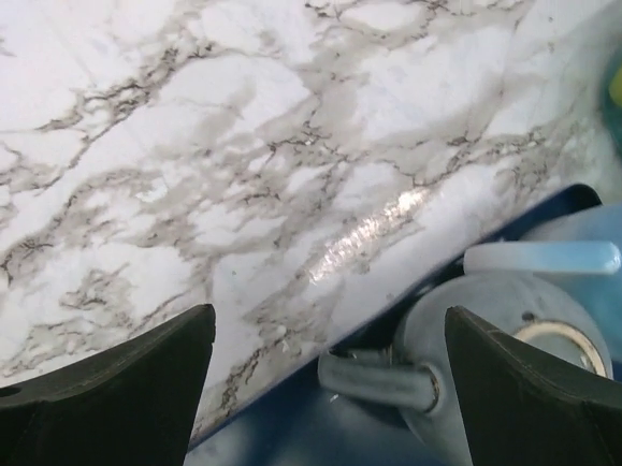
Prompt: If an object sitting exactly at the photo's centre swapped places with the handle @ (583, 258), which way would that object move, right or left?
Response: Right

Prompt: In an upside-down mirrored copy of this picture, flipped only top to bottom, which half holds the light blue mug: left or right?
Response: Right

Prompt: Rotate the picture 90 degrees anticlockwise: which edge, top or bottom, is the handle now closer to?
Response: Top

